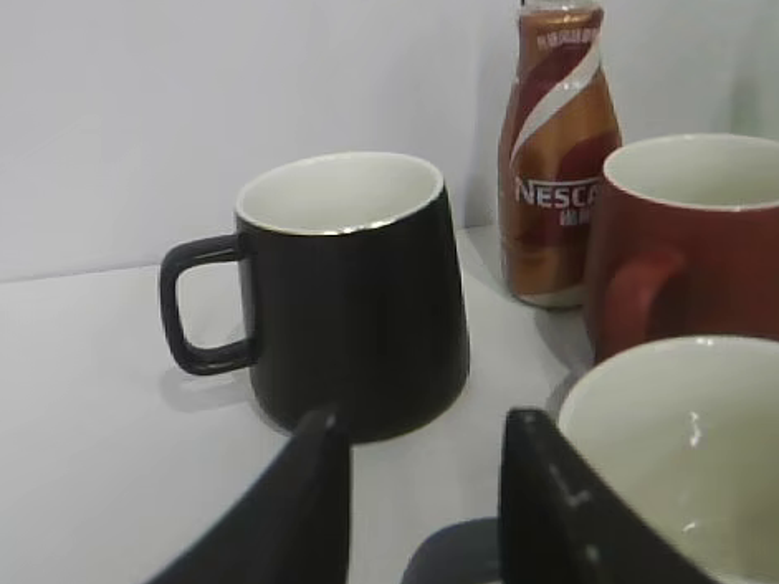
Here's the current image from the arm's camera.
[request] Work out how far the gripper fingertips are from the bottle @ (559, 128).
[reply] 10.0 inches
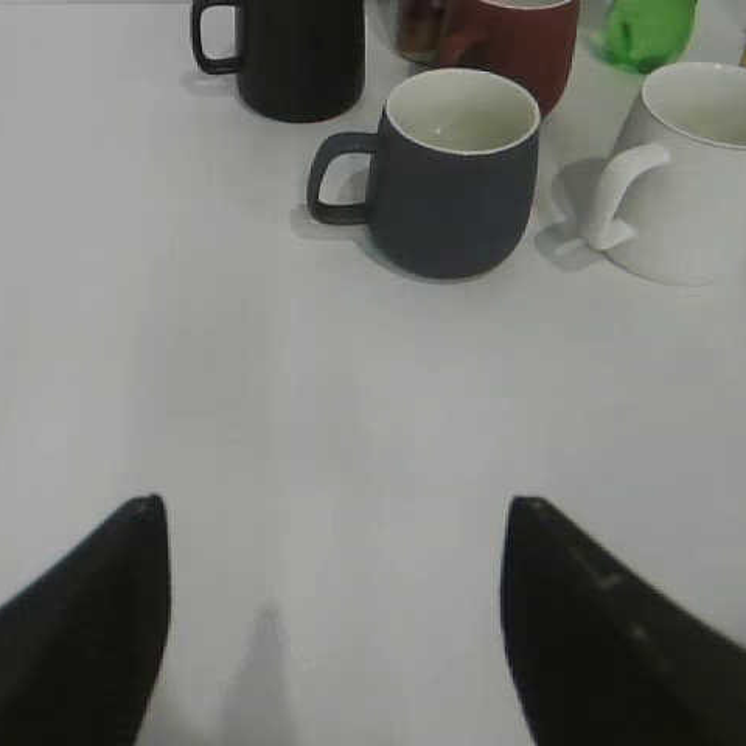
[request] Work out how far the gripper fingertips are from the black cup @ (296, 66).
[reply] 16.9 inches
